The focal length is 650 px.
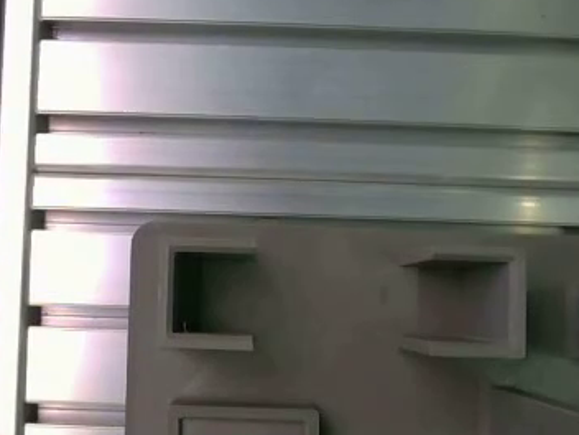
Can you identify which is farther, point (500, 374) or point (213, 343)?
point (500, 374)

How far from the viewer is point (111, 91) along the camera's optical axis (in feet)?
0.89

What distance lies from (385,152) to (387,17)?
0.186 feet

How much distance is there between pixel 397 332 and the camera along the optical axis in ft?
0.87

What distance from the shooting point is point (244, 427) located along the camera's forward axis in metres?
0.24

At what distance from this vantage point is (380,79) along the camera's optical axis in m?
0.28

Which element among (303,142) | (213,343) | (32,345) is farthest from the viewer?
(303,142)

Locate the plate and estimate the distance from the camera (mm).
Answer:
(403, 432), 261 mm

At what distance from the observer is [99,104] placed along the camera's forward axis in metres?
0.27

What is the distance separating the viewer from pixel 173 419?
0.785ft

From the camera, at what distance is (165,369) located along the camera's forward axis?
0.25 meters

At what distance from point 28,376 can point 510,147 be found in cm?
22.2

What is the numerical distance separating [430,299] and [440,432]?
0.175 ft

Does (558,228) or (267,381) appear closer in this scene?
(267,381)

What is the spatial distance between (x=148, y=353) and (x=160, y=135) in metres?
0.09

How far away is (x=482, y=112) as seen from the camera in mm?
288

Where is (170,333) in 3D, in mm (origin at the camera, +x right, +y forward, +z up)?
(-41, 218, -40)

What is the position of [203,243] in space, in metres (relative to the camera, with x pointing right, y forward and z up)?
(-0.030, 0.226, -0.009)
